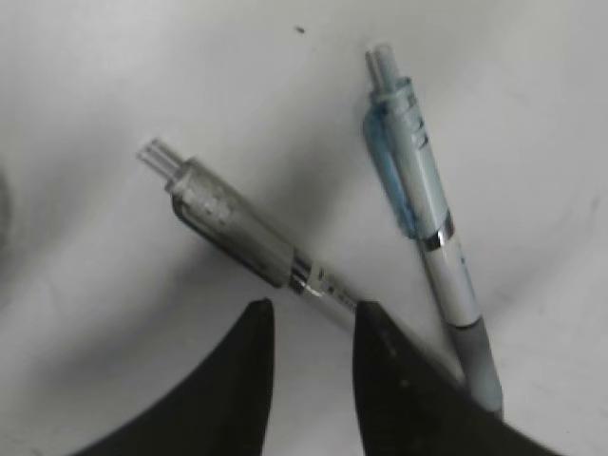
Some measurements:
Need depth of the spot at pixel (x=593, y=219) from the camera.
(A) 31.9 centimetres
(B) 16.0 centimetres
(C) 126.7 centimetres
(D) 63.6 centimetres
B
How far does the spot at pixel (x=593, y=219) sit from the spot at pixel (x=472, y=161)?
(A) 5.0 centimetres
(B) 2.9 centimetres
A
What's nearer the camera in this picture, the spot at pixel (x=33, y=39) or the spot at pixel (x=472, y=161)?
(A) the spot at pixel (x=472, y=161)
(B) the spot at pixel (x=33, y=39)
B
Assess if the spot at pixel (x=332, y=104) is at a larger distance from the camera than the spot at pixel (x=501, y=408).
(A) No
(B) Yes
A
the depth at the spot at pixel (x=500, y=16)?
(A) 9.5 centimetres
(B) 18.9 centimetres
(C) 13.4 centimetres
C
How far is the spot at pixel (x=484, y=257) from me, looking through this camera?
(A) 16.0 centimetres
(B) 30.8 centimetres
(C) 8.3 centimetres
A
